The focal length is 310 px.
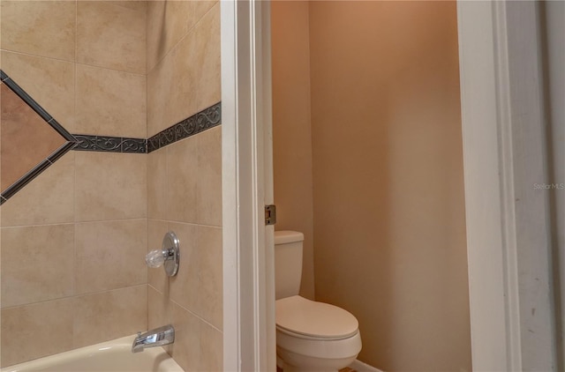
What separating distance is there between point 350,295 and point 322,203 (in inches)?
24.6

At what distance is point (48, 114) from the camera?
1302 millimetres

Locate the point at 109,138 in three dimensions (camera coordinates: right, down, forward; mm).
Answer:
(-807, -221, 1440)

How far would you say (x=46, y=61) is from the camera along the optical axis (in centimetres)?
130

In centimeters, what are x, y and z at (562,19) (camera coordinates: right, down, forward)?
(32, -19, 35)

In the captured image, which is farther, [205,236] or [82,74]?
[82,74]

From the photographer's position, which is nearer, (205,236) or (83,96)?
(205,236)

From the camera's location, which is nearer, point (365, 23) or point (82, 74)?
point (82, 74)

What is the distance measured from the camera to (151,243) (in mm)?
1477

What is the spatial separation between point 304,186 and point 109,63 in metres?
1.34

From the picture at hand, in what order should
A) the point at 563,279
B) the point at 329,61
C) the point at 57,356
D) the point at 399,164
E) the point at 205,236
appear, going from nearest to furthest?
the point at 563,279 < the point at 205,236 < the point at 57,356 < the point at 399,164 < the point at 329,61

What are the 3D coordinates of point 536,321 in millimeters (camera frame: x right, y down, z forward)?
(304, 162, 369)

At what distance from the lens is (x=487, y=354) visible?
413mm

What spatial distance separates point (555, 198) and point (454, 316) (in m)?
1.40

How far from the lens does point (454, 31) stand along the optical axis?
58.6 inches

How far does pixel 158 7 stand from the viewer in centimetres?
142

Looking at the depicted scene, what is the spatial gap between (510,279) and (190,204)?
0.96 m

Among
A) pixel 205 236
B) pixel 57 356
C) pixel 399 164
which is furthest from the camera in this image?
pixel 399 164

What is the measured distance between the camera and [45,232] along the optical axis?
4.22 ft

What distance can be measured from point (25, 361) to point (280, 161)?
157 cm

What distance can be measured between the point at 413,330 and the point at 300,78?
5.71 feet

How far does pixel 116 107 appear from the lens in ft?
4.79

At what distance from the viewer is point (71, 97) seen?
1.36 metres
